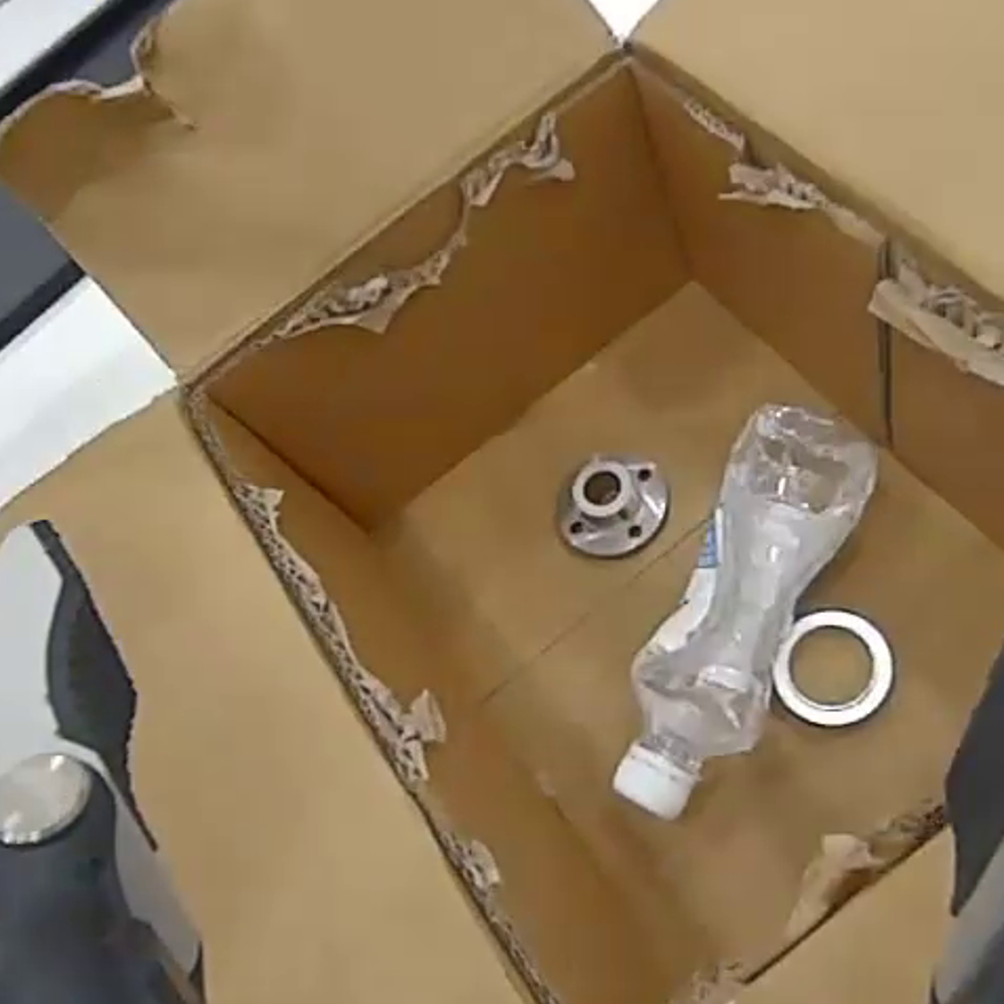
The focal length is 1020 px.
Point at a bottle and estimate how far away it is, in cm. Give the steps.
Pixel: (802, 468)
Edges: (645, 809), (827, 416)
Size in the image = √((827 − 645)² + (809 − 416)²) = 433 px
Physical size ≈ 17.9 cm
Distance = focal length × physical size / size in the image = 1020 × 17.9 / 433 = 42.2 cm
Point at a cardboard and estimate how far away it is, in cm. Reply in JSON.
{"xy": [430, 245], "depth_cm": 43.7}
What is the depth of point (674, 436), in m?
0.507
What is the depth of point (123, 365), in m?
0.648
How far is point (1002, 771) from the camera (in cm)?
9.0
